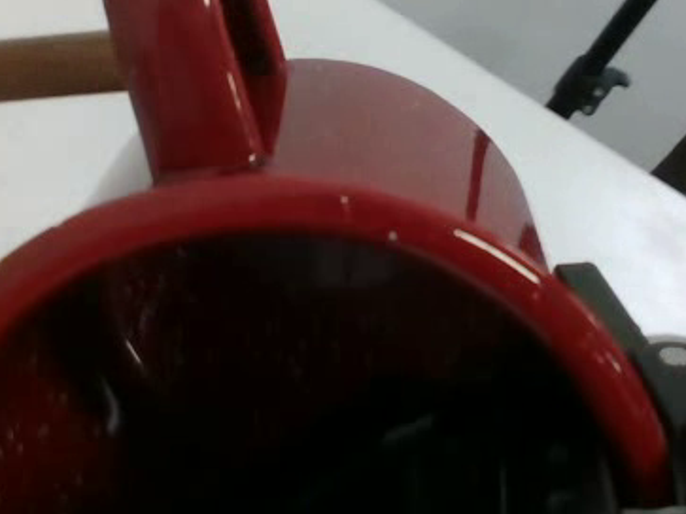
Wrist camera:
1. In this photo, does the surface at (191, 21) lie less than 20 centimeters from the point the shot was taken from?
Yes
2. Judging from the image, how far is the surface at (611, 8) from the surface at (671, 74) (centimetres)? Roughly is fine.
About 10 centimeters
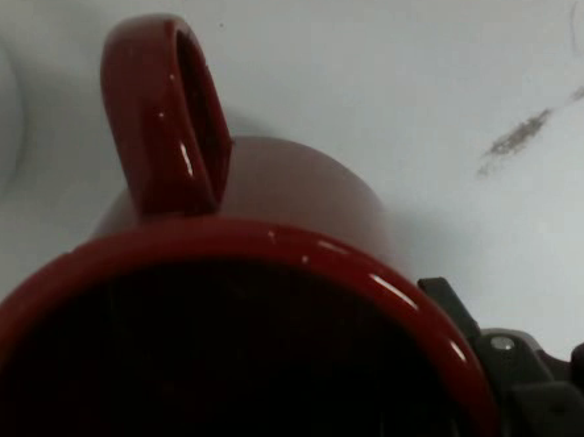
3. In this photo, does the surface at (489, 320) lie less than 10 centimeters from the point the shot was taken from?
No
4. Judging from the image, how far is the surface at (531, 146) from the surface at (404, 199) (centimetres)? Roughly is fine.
About 4 centimeters
